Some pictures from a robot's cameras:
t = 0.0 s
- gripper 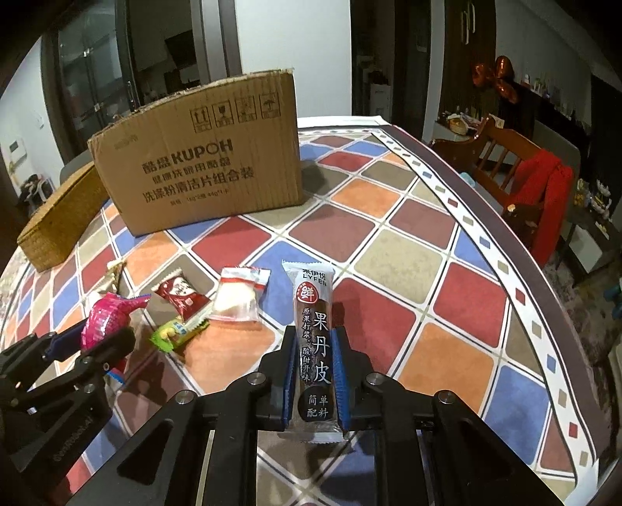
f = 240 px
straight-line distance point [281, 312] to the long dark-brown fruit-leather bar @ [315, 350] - 8.1cm
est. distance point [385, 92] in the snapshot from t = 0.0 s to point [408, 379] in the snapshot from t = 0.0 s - 362.0cm
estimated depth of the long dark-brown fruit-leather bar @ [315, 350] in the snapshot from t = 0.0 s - 10.3cm
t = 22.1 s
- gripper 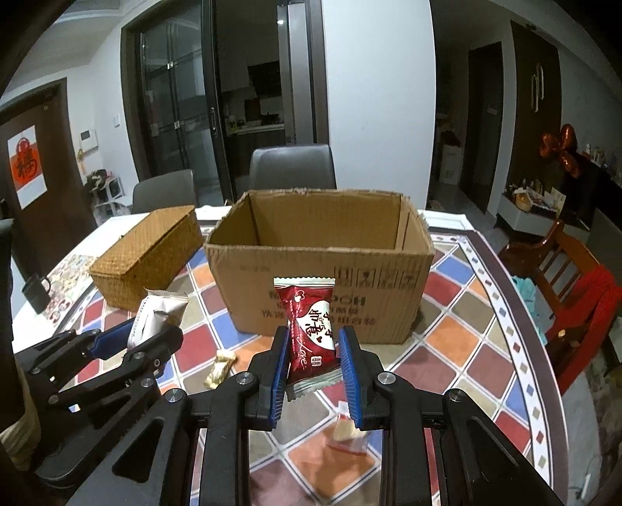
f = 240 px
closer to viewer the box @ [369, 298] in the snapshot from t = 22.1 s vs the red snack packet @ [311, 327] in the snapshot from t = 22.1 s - the red snack packet
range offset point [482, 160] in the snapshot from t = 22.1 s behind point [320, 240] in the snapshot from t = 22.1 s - 181.5cm
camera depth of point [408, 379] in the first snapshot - 13.9cm
